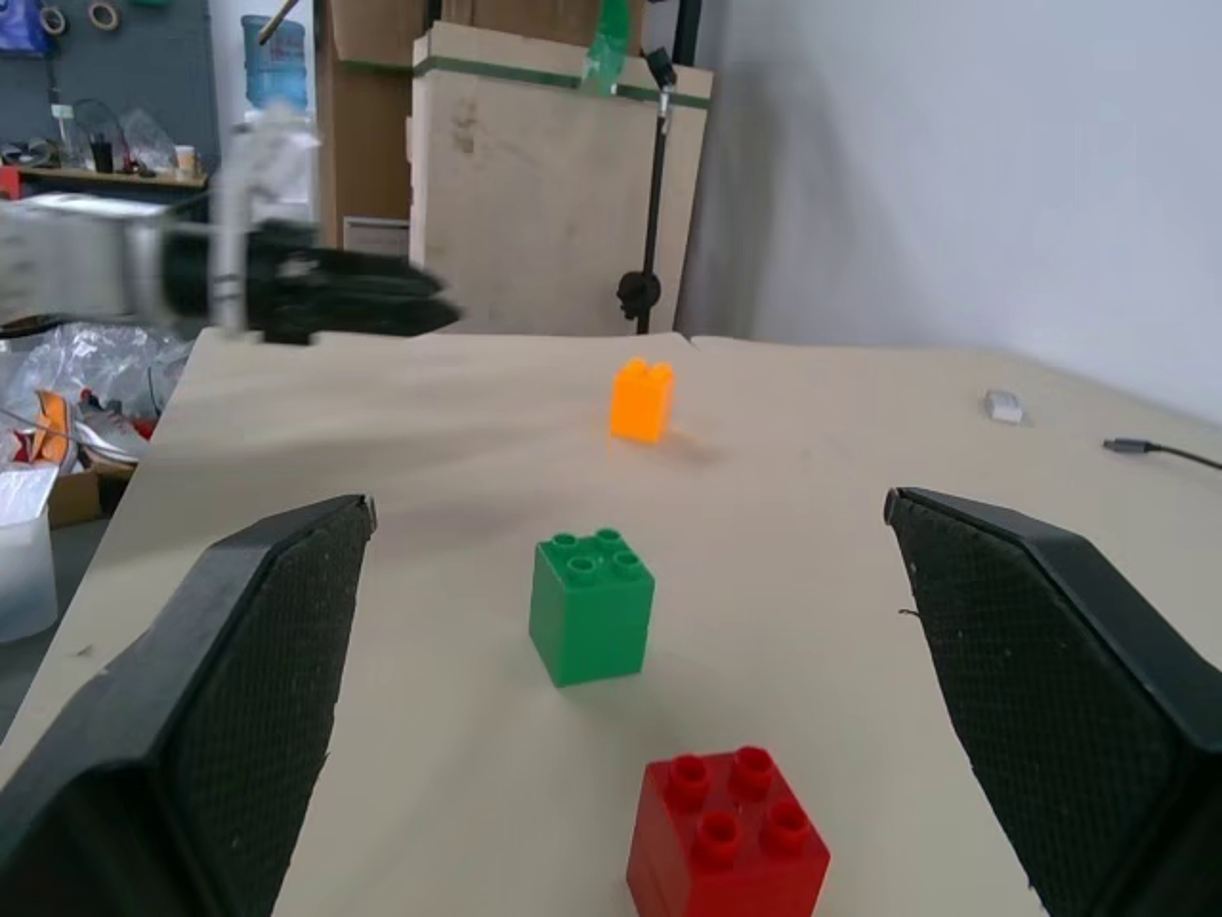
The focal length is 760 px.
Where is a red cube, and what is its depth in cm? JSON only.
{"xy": [728, 845], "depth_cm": 14.8}
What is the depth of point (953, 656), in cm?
8.7
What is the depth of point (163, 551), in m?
0.295
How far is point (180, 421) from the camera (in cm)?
40.9
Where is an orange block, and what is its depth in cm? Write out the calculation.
Pixel: (642, 386)
Edges: (636, 441), (647, 365)
Size in pixels = √((647 − 636)² + (441 − 365)²) = 77 px
Real size ≈ 4.7 cm
Depth = focal length × real size / size in pixels = 760 × 4.7 / 77 = 46.4 cm
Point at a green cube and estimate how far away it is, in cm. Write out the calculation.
Pixel: (592, 597)
Edges: (591, 535), (591, 679)
Size in pixels = 679 − 535 = 144 px
Real size ≈ 4.8 cm
Depth = focal length × real size / size in pixels = 760 × 4.8 / 144 = 25.3 cm
